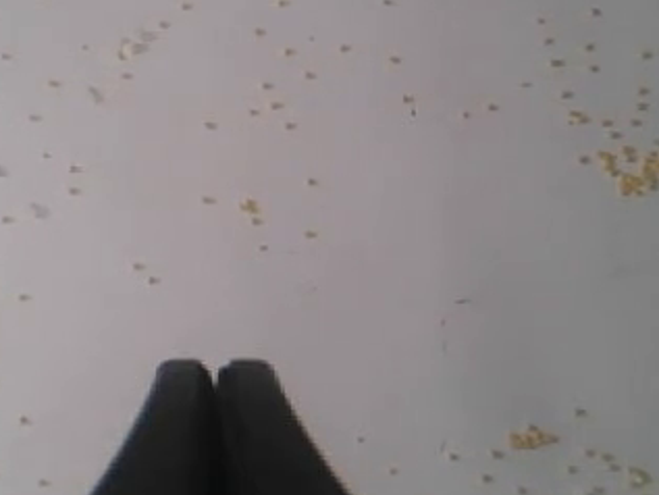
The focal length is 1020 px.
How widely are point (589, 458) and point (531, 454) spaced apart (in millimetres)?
12

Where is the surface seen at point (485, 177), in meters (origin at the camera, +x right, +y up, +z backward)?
(0.036, 0.016, -0.243)

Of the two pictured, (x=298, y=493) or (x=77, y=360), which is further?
(x=77, y=360)

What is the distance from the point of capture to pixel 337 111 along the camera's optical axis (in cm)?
24.3

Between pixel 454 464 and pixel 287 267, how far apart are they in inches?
2.26

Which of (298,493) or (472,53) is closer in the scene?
(298,493)

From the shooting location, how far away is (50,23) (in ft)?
0.792

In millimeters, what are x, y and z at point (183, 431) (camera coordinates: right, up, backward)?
(-14, -17, -98)

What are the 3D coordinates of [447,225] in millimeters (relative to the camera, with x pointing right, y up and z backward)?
(27, 5, -243)

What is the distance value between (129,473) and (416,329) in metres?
0.156

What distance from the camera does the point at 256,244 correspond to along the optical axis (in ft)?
0.793

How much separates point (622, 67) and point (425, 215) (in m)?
0.056

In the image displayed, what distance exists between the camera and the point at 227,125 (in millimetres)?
242

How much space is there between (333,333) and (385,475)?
3.3 centimetres

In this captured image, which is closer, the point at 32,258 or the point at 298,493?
the point at 298,493

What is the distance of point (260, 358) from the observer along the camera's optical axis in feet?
0.792

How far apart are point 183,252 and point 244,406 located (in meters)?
0.141

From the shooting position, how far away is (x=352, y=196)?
0.795 feet

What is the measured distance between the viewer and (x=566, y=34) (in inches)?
9.61

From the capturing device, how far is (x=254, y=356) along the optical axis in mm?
241

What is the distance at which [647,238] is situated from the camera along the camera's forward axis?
243 mm
